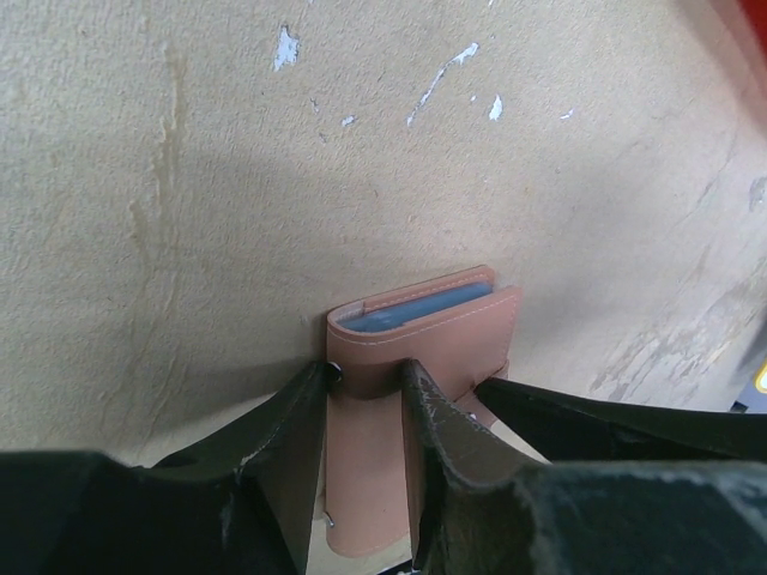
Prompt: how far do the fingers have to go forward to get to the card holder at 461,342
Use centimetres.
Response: 1.4 centimeters

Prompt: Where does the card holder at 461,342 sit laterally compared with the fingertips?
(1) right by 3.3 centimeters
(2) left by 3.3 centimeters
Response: 1

